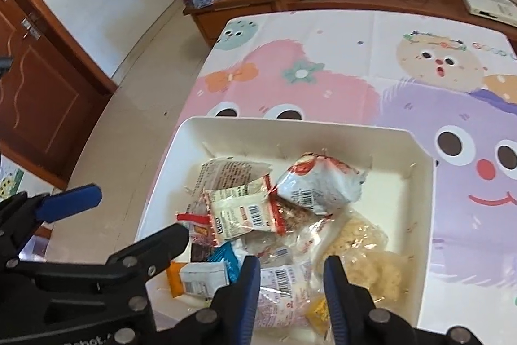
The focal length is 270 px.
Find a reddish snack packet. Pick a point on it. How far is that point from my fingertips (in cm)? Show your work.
Where the fingertips would meet: pixel (293, 267), depth ≈ 12.9 cm
Reddish snack packet: pixel (318, 183), depth ≈ 30.5 cm
Forward = object depth − fingertip depth = 30.5 − 12.9 = 17.6 cm
Right of the fingertips ≈ 2.9 cm
Down from the fingertips ≈ -4.6 cm
Distance = √(forward² + right² + down²) = √(17.6² + 2.9² + (-4.6)²) = 18.4 cm
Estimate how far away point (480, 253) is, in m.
0.28
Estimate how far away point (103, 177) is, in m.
1.40
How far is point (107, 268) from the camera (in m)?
0.09
